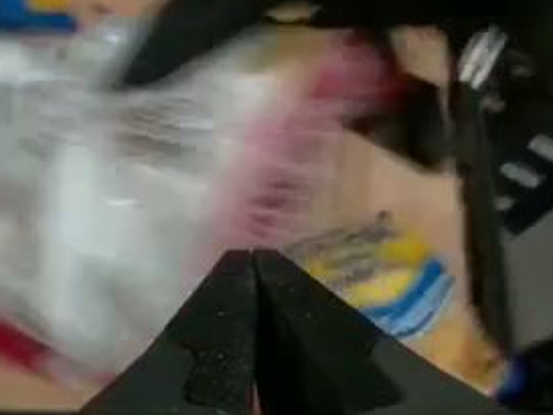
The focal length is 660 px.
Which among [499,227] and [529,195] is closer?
[499,227]

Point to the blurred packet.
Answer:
(142, 203)

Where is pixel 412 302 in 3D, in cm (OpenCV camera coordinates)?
(6.1, 4.4, 32.0)

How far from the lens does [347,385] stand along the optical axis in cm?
6.6

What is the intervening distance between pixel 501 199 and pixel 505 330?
1.378 ft

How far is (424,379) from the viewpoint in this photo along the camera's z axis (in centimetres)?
6.8

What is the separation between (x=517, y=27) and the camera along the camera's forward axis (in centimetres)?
19.0

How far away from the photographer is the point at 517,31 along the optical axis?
0.191m

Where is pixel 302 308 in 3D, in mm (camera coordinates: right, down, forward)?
(3, 13, 84)

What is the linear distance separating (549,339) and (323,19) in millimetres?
219

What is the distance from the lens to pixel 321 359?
7.1 cm

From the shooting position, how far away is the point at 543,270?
80.58 inches

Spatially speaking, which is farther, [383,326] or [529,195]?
[529,195]

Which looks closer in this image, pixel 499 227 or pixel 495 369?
pixel 495 369

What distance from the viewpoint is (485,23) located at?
20.7 centimetres

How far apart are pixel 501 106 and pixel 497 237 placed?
0.302 m

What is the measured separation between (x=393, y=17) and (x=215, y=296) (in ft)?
0.489

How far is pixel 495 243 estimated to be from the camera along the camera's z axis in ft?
1.455
